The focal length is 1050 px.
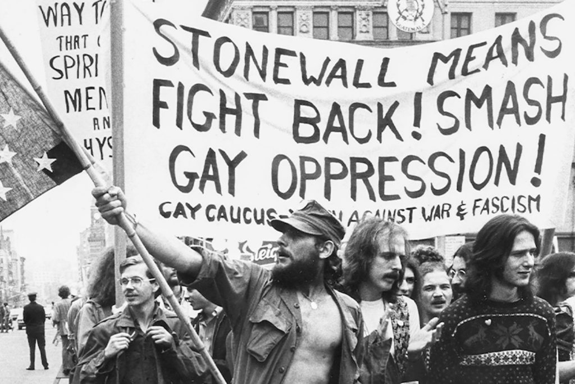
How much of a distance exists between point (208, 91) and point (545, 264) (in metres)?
2.58

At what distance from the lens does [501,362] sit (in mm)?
5090

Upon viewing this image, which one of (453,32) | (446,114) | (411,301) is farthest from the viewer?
(453,32)

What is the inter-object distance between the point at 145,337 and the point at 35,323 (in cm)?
1544

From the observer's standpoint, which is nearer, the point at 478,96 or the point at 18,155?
the point at 18,155

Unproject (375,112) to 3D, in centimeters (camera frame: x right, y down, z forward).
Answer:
(58, -52, 692)

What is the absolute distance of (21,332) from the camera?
45531 mm

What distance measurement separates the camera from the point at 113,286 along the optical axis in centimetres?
748

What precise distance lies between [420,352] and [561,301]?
2.48 meters

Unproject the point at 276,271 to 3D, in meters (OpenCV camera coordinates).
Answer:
(-0.05, 0.35, 4.70)

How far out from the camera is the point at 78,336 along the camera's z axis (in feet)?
26.0

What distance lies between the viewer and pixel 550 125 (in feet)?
23.1

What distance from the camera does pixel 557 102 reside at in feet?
23.1

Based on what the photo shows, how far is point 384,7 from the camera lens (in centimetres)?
4919

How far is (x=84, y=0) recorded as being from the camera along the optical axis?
318 inches

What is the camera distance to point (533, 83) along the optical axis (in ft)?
23.2

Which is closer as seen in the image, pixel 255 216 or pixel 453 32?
pixel 255 216

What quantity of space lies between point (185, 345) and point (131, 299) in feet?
1.37

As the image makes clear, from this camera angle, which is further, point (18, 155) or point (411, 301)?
point (411, 301)

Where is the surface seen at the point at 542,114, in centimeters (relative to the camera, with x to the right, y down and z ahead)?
(170, -51, 701)

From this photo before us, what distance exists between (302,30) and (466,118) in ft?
137

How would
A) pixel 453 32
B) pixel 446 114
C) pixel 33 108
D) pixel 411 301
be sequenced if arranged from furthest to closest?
1. pixel 453 32
2. pixel 446 114
3. pixel 411 301
4. pixel 33 108

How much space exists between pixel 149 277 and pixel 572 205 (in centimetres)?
4359
